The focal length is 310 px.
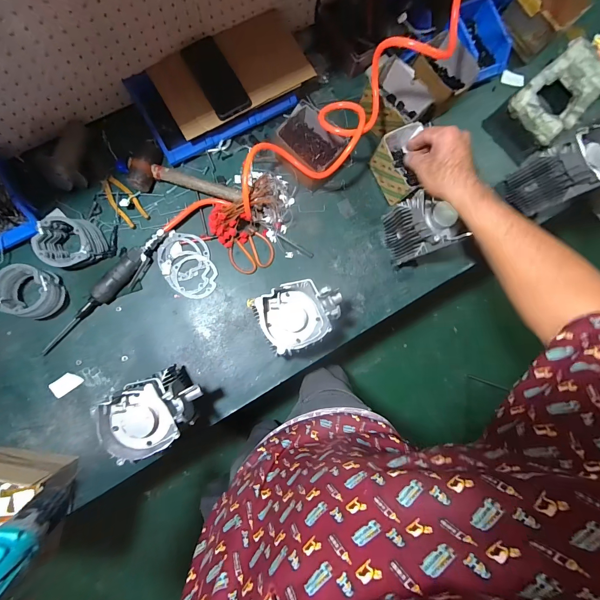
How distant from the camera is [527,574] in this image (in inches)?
6.02

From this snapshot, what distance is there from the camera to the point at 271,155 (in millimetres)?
796

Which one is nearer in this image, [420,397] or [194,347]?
[194,347]

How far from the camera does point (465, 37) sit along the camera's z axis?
0.803 m

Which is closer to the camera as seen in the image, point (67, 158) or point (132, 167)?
point (67, 158)

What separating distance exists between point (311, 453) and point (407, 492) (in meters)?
0.172

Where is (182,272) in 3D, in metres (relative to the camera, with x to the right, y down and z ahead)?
(-0.275, -0.062, 0.730)

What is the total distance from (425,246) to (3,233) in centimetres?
88.3

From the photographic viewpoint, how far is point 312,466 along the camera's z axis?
0.322 metres

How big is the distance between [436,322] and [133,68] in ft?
4.894

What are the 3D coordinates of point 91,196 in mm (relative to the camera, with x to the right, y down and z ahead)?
(-487, -239, 736)

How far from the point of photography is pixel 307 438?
428 mm

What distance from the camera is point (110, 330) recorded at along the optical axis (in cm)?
69.9

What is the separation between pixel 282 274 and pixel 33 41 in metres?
0.600

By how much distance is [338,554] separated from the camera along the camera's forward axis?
0.668 feet

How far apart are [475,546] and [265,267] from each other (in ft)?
2.129

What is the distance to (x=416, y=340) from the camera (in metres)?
1.557

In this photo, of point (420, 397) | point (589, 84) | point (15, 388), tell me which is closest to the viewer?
point (15, 388)

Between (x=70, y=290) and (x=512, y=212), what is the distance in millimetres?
822

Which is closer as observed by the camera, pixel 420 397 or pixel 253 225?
pixel 253 225

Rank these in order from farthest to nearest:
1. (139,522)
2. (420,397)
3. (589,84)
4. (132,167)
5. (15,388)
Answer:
1. (420,397)
2. (139,522)
3. (589,84)
4. (132,167)
5. (15,388)

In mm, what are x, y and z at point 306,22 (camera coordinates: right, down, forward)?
(15, -666, 787)

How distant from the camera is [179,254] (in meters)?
0.734
